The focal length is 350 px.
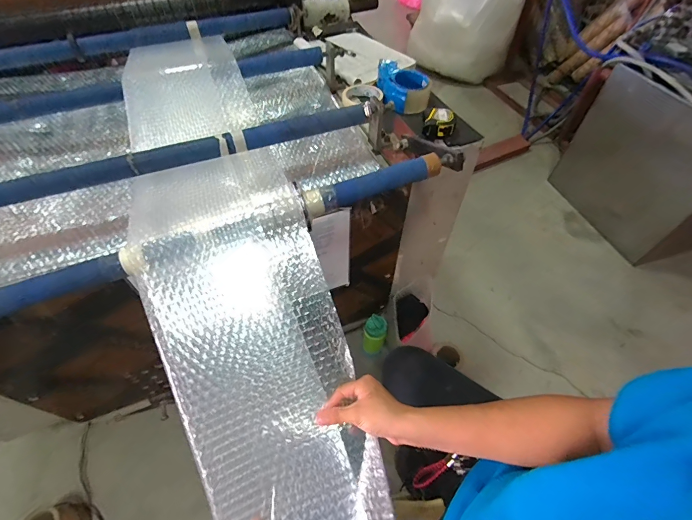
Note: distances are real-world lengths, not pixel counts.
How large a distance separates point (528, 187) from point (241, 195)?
1578mm

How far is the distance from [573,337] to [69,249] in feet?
4.89

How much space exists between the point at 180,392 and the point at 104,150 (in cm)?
60.6

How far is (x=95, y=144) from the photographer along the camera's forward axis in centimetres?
76.0

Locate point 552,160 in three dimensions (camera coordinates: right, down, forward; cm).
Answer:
(113.2, -54.3, 189.1)

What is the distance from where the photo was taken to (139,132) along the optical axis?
2.046ft

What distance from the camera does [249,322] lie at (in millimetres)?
447

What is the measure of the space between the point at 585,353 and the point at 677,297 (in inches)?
18.06

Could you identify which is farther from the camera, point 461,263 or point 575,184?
point 575,184

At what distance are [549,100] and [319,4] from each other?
5.949 feet

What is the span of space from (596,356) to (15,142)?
1.75m

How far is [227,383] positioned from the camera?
17.29 inches

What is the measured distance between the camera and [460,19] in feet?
6.75

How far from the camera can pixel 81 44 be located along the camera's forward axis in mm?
813

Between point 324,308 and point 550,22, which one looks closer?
point 324,308

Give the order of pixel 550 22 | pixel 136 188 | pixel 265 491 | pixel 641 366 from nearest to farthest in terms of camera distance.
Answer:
pixel 265 491
pixel 136 188
pixel 641 366
pixel 550 22

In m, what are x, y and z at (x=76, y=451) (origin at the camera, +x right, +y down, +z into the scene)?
(-0.792, 0.562, 1.017)

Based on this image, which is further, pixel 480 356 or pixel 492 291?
pixel 492 291

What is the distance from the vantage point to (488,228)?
5.245ft

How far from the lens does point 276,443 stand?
0.44 meters

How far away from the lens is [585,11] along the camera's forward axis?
208.8cm

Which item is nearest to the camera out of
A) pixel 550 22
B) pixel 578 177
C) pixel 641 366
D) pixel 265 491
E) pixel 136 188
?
pixel 265 491

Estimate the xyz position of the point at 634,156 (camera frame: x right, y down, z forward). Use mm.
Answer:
(1237, -443, 1482)
